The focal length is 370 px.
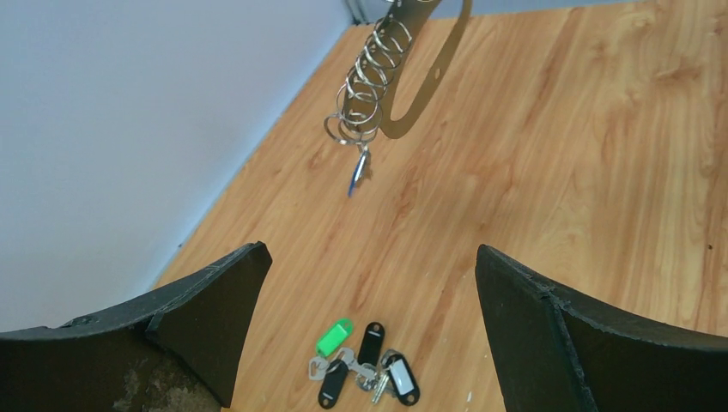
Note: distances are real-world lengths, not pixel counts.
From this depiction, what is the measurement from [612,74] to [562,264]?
278 millimetres

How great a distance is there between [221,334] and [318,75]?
2.319ft

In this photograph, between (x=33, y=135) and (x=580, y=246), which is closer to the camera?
(x=580, y=246)

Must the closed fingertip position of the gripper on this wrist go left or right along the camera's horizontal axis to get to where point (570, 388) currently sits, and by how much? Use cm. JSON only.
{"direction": "right", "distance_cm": 4.4}

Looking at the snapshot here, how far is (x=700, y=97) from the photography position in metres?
0.402

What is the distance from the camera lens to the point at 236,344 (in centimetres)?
12.0

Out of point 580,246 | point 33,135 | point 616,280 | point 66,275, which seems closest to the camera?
point 616,280

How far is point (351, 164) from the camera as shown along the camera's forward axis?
0.557 metres

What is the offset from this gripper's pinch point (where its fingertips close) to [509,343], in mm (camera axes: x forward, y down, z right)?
(-39, 23, 43)

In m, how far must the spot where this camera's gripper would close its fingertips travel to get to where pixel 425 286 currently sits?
0.267

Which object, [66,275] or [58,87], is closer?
[58,87]

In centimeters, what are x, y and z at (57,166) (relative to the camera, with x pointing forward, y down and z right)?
(46.9, -5.6, -40.1)

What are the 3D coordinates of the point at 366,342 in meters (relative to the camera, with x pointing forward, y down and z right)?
(0.381, 0.137, -0.005)

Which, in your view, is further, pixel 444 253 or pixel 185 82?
pixel 185 82

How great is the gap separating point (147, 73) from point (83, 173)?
16.6 cm

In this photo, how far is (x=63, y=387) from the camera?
0.181 ft

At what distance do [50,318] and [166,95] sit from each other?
0.348 meters

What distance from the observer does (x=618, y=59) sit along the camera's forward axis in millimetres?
476

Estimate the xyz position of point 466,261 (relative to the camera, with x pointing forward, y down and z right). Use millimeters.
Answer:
(400, 56, 103)

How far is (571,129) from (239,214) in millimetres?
487

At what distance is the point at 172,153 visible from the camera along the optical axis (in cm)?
58.3

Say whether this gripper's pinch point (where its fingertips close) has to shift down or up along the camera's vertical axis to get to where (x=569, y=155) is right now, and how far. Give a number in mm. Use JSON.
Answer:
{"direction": "up", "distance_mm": 79}

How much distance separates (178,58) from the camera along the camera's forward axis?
56.1 cm

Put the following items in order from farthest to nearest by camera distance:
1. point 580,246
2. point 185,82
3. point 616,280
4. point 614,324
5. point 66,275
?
point 185,82, point 66,275, point 580,246, point 616,280, point 614,324

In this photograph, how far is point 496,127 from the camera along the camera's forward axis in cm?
48.9

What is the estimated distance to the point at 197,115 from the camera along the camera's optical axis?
0.603 metres

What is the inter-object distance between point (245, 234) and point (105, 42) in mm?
314
